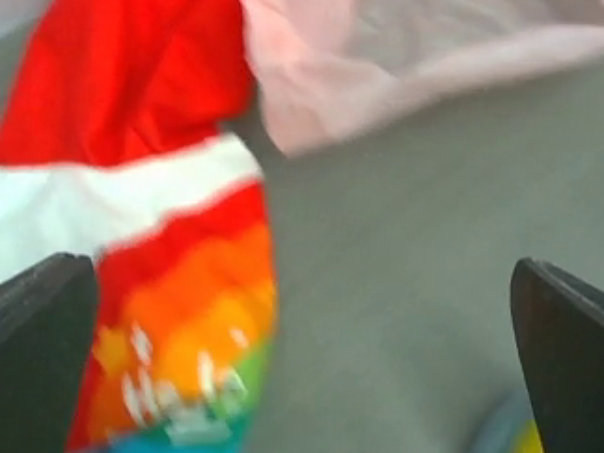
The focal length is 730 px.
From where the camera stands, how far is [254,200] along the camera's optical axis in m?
0.515

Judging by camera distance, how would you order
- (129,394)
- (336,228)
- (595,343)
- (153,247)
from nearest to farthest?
(595,343), (129,394), (153,247), (336,228)

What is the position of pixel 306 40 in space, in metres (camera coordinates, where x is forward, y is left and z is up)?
(0.431, -0.003, 0.111)

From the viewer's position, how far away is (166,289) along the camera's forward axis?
0.455m

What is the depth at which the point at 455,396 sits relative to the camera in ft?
1.615

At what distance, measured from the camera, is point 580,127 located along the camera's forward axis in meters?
0.548

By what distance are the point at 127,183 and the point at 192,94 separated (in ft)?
0.257

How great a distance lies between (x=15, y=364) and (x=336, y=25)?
0.439 m

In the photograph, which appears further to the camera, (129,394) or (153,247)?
(153,247)

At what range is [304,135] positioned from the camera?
1.434 ft

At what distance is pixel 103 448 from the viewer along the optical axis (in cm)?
44.7

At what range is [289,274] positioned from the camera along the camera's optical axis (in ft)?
1.706

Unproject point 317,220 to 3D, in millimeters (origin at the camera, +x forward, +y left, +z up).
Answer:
(532, -12, 5)

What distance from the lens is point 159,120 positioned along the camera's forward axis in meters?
0.514

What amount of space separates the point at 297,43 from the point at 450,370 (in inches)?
9.67

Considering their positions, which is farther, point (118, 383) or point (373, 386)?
point (373, 386)

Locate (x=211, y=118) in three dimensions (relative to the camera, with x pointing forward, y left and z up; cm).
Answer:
(52.8, 6.5, 7.8)

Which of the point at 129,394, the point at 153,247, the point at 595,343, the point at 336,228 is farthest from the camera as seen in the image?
the point at 336,228

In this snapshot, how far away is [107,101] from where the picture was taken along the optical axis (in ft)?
1.703

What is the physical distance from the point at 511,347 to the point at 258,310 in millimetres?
175

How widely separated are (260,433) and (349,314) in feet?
0.324

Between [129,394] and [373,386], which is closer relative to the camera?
[129,394]

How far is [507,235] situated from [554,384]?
0.419 metres
